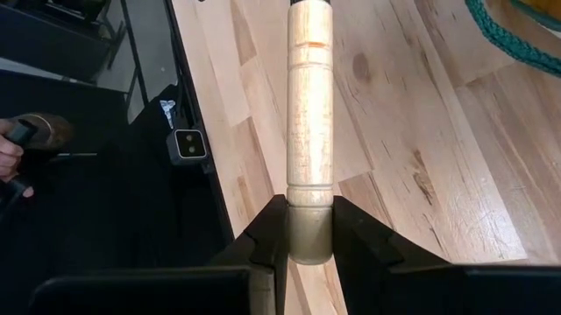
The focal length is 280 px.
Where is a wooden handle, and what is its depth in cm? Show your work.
Location: (310, 14)
Opposite edges: (287, 132), (331, 132)
Span in the image = 331 - 287 = 44 px
Actual span ≈ 1.5 cm
Distance = focal length × actual span / span in the image = 280 × 1.5 / 44 = 9.5 cm
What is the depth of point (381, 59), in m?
0.27
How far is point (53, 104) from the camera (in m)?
2.00
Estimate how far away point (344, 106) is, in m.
0.30
